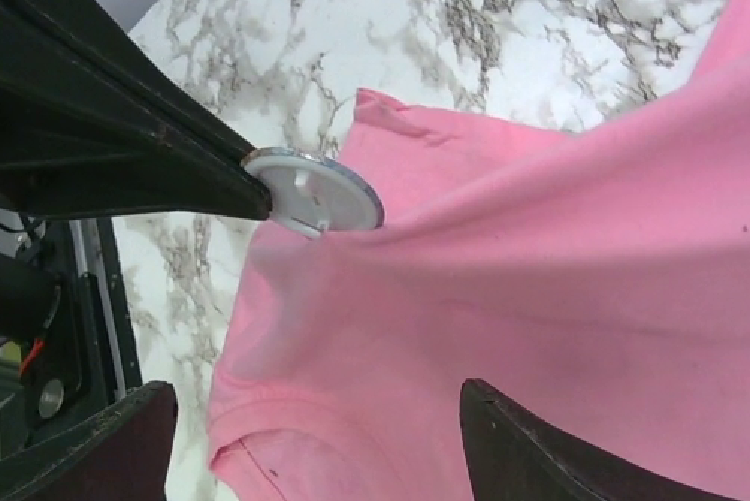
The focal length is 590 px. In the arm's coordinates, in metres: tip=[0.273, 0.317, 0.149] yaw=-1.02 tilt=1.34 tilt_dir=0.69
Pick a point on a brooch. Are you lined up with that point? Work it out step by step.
Brooch: at (307, 193)
Where the gripper would land if lowered vertically: (485, 469)
Error right in the image ≈ 0.005 m (as if seen from straight overhead; perspective puts the point's pixel left of the landing spot)
Error up in the image ≈ 0.053 m
Image right, in the arm's axes = (cos(yaw), sin(yaw)) = (cos(-1.02), sin(-1.02)) = (0.523, -0.852)
Image up, in the arm's axes = (-sin(yaw), cos(yaw)) = (0.852, 0.523)
Move = error right * image right + error up * image up = 0.005 * (0.523, -0.852) + 0.053 * (0.852, 0.523) = (0.048, 0.023) m
Target = tip + move = (0.273, 0.317) + (0.048, 0.023) = (0.321, 0.340) m
Distance to move = sqrt(0.048^2 + 0.023^2) = 0.053 m
Lined up (within 0.02 m)? 0.053 >= 0.02, so no
